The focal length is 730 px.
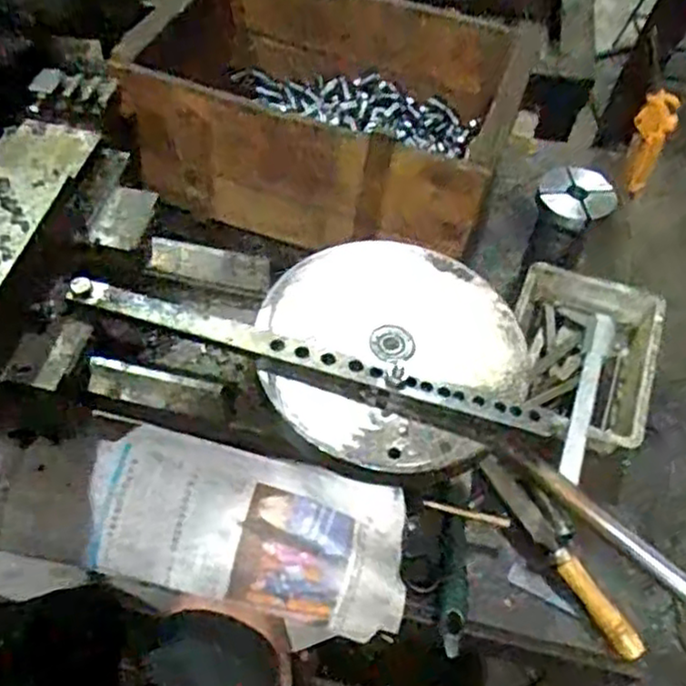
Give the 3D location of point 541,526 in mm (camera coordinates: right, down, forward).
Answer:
(154, 143, 576)

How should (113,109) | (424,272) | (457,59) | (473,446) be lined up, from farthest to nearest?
(457,59) > (113,109) > (424,272) > (473,446)

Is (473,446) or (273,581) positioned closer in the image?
(473,446)

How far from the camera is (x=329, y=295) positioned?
51.3cm

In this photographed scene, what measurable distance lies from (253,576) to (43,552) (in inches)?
6.96

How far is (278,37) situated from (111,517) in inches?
22.07

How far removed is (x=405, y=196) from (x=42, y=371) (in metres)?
0.322

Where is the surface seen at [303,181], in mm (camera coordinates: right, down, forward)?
(-37, -152, 685)

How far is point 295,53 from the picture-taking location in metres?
0.852

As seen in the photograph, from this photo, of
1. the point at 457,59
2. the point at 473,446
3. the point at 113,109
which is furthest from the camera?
the point at 457,59

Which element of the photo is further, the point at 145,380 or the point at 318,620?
the point at 318,620

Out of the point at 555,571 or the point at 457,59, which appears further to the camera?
the point at 457,59

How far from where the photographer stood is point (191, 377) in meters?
0.492

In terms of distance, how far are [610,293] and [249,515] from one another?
15.46 inches

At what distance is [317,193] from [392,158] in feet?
0.363

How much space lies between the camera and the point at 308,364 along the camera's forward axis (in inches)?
18.92

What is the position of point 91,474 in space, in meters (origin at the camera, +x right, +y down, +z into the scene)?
(-0.193, 0.101, 0.552)

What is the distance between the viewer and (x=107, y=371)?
1.613 ft

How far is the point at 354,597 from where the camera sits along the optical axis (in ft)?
1.745

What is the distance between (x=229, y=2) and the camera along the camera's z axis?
73.1 centimetres

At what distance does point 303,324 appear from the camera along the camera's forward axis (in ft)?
1.624

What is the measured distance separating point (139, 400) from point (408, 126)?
45.6 centimetres

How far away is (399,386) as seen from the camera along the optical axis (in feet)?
1.559
